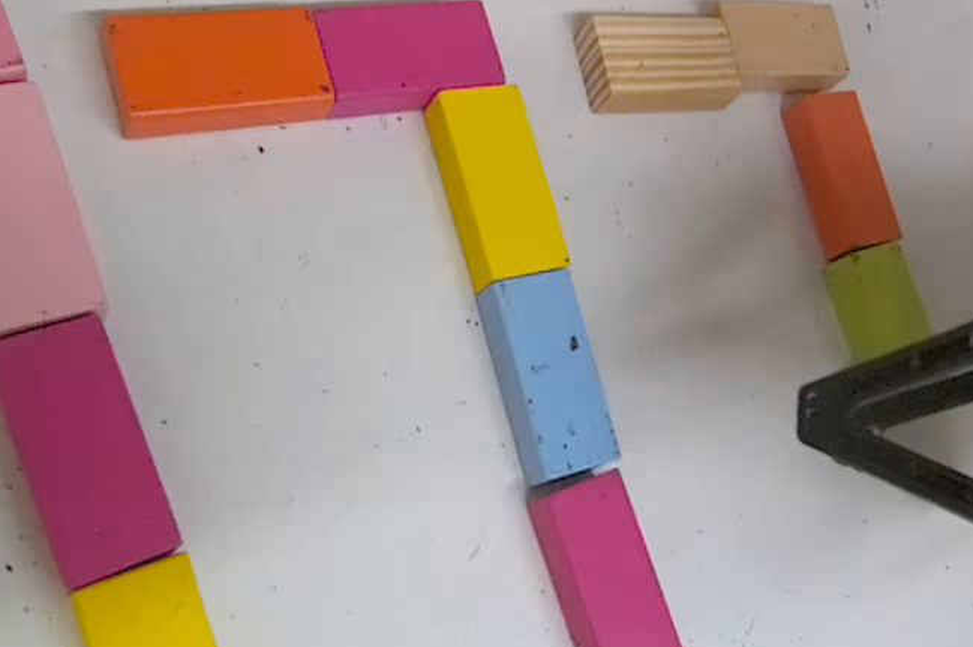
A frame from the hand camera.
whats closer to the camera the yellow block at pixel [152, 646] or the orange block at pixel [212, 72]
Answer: the yellow block
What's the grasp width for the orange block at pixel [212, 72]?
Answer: 3 cm
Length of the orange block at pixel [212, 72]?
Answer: 6 cm
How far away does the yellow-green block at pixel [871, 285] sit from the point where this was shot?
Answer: 39 cm
